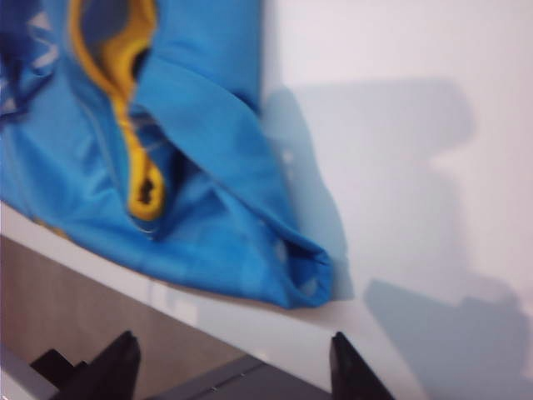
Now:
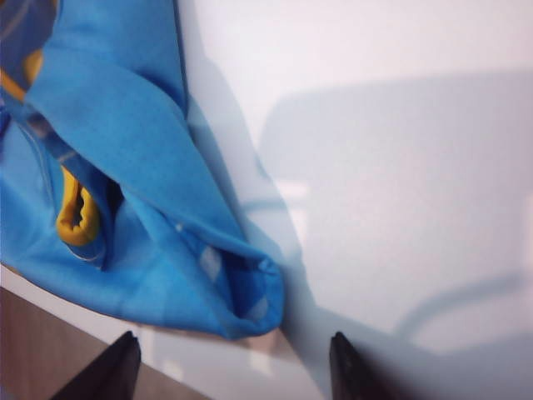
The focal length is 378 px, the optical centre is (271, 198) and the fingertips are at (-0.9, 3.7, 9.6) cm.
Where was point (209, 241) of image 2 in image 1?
[283, 235]
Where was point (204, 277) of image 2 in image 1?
[278, 263]
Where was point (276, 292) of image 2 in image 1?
[327, 278]
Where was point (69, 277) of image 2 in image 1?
[121, 244]
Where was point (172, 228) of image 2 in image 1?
[256, 223]
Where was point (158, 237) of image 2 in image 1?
[245, 228]
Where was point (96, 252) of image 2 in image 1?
[154, 226]
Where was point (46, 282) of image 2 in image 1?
[96, 246]
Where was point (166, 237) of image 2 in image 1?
[252, 229]
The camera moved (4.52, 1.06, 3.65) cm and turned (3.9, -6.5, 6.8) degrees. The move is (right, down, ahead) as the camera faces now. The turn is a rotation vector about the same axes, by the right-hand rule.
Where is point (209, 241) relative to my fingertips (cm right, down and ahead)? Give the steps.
In image 1: (283, 235)
Lens distortion: small
Corrected for the turn = (283, 235) rotated by (-3.9, 6.5, -6.8) degrees = (332, 257)
Parallax in x = 332 - 209 = 123 px
Pixels from centre = 332 - 271 = 61 px
Depth = (focal length × move right - pixels from centre × move ahead) / parallax = (378 × 4.52 - 61 × 3.65) / 123 = (1708.56 - 222.65) / 123 = 1485.91 / 123 = 12.1 cm
Right of the camera = (x - centre x) × depth / focal length = (209 - 271) × 12.1 / 378 = -2.0 cm
Down from the camera = (y - centre y) × depth / focal length = (241 - 198) × 12.1 / 378 = 1.4 cm
From the fingertips = (right, down, depth) - fingertips = (-2.0, 1.4, 12.1) - (-0.9, 3.7, 9.6) = (-1.1, -2.3, 2.5) cm
Between the fingers? no
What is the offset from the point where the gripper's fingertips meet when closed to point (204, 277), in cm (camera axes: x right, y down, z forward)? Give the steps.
In image 1: (278, 263)
Lens distortion: small
Corrected for the turn = (278, 263) rotated by (-3.9, 6.5, -6.8) degrees = (331, 287)
Parallax in x = 331 - 204 = 127 px
Pixels from centre = 331 - 271 = 60 px
Depth = (focal length × move right - pixels from centre × move ahead) / parallax = (378 × 4.52 - 60 × 3.65) / 127 = (1708.56 - 219) / 127 = 1489.56 / 127 = 11.7 cm
Right of the camera = (x - centre x) × depth / focal length = (204 - 271) × 11.7 / 378 = -2.1 cm
Down from the camera = (y - centre y) × depth / focal length = (277 - 198) × 11.7 / 378 = 2.4 cm
From the fingertips = (right, down, depth) - fingertips = (-2.1, 2.4, 11.7) - (-0.9, 3.7, 9.6) = (-1.2, -1.3, 2.1) cm
Between the fingers? no
